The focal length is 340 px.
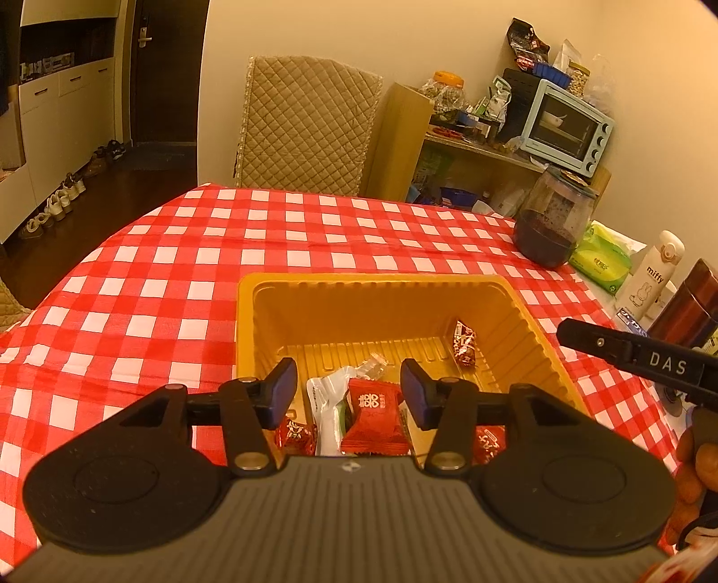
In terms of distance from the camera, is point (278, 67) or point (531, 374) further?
point (278, 67)

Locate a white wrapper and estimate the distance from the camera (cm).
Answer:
(330, 395), 24.8 cm

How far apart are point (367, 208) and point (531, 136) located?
0.891m

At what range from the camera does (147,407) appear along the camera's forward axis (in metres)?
0.077

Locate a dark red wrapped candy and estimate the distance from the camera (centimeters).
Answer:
(463, 343), 32.3 centimeters

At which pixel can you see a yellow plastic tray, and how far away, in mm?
(373, 280), 295 mm

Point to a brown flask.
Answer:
(687, 310)

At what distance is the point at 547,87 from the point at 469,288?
3.462 ft

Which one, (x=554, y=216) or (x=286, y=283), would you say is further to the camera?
(x=554, y=216)

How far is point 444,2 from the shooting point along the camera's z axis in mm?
911

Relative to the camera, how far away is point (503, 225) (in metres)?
0.624

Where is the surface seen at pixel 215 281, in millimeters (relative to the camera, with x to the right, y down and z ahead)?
(-148, -2, 348)

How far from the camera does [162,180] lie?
2.035 meters

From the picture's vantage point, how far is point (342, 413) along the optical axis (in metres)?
0.232

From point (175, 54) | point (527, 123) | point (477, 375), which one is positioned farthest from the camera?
point (175, 54)

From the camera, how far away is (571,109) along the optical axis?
37.35 inches

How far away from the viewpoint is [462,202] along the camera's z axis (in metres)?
1.261

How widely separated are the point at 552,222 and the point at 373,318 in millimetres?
384

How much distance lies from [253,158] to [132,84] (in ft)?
7.666

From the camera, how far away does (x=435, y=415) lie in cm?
9.4

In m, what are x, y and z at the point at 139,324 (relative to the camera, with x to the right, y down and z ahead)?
(-0.205, 0.041, 0.279)

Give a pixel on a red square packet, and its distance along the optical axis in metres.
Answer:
(373, 415), 0.210 metres
